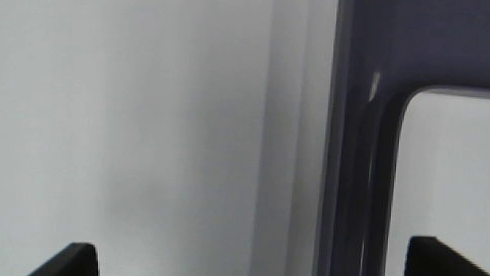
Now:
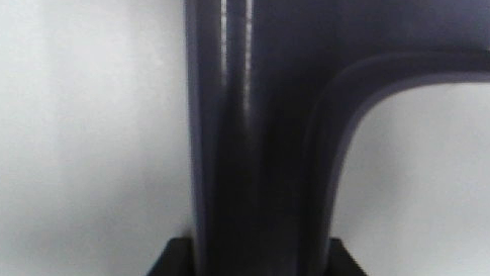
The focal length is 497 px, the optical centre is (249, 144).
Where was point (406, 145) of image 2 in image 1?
[403, 142]
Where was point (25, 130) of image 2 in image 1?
[240, 113]
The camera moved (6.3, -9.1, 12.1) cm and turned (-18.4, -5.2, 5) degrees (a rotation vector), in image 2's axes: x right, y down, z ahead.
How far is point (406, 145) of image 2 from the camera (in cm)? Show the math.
In image 1: (403, 142)
Lens distortion: small
With the camera's turn undone = (403, 142) rotated by (18.4, 5.2, -5) degrees = (457, -44)
Parallax in y = -44 - 145 = -189 px
Pixels from centre = -44 - 144 = -188 px
Depth = (focal length · move down - pixels from centre · move ahead) / parallax = (497 · (-9.1) - (-188) · 12.1) / (-189) = (-4522.7 - (-2274.8)) / (-189) = -2247.9 / (-189) = 11.9 cm
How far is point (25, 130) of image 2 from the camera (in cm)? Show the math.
In image 1: (240, 113)
Lens distortion: small
With the camera's turn undone = (240, 113) rotated by (18.4, 5.2, -5) degrees = (276, -58)
Parallax in x = 276 - 25 = 251 px
Pixels from centre = 276 - 249 = 27 px
Depth = (focal length · move right - pixels from centre · move ahead) / parallax = (497 · 6.3 - 27 · 12.1) / 251 = (3131.1 - 326.7) / 251 = 2804.4 / 251 = 11.2 cm
